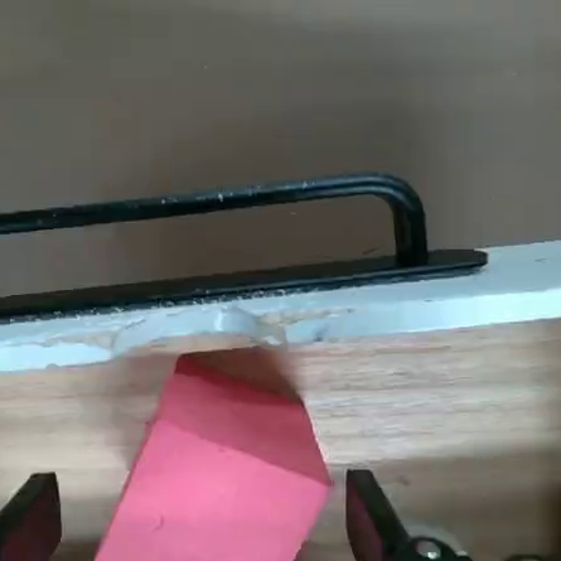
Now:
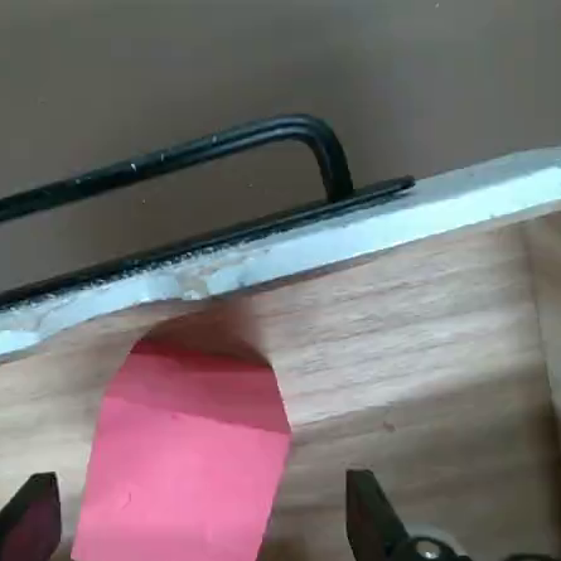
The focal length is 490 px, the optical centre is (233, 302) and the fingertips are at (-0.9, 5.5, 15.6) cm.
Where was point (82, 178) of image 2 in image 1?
[168, 199]
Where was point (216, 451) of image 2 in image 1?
[256, 491]
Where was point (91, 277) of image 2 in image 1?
[160, 299]
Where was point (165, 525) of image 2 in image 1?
[193, 554]
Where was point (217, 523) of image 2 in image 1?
[245, 558]
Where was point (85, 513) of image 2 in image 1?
[113, 529]
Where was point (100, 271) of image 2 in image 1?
[169, 294]
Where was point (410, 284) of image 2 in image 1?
[452, 348]
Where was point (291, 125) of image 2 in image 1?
[383, 185]
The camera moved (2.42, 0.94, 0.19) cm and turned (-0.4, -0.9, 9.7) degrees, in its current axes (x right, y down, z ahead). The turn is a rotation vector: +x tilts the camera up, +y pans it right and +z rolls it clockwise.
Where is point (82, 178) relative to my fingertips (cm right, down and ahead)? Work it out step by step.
Match in image 1: (168, 199)
Lens distortion: small
Without the rotation = (168, 199) rotated by (0.4, 0.9, -9.7) degrees = (159, 207)
Disparity in x = 159 - 82 = 77 px
Pixels from centre = 159 - 233 = -74 px
Depth = (focal length * move right - pixels from centre * move ahead) / disparity = (490 * 2.42 - (-74) * 0.19) / 77 = (1185.8 - (-14.06)) / 77 = 1199.86 / 77 = 15.6 cm
Right of the camera = (x - centre x) * depth / focal length = (82 - 233) * 15.6 / 490 = -4.8 cm
Down from the camera = (y - centre y) * depth / focal length = (178 - 302) * 15.6 / 490 = -3.9 cm
Offset = (right, down, depth) - fingertips = (-4.8, -3.9, 15.6) - (-0.9, 5.5, 15.6) = (-3.9, -9.4, 0.0) cm
Would the fingertips close on that exact spot? no
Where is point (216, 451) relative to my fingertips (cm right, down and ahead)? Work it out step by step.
Match in image 1: (256, 491)
Lens distortion: small
Without the rotation = (256, 491) rotated by (0.4, 0.9, -9.7) degrees = (295, 480)
Disparity in x = 295 - 216 = 79 px
Pixels from centre = 295 - 233 = 62 px
Depth = (focal length * move right - pixels from centre * move ahead) / disparity = (490 * 2.42 - 62 * 0.19) / 79 = (1185.8 - 11.78) / 79 = 1174.02 / 79 = 14.9 cm
Right of the camera = (x - centre x) * depth / focal length = (216 - 233) * 14.9 / 490 = -0.5 cm
Down from the camera = (y - centre y) * depth / focal length = (451 - 302) * 14.9 / 490 = 4.5 cm
Offset = (right, down, depth) - fingertips = (-0.5, 4.5, 14.9) - (-0.9, 5.5, 15.6) = (0.4, -1.0, -0.7) cm
Would the fingertips close on that exact spot? yes
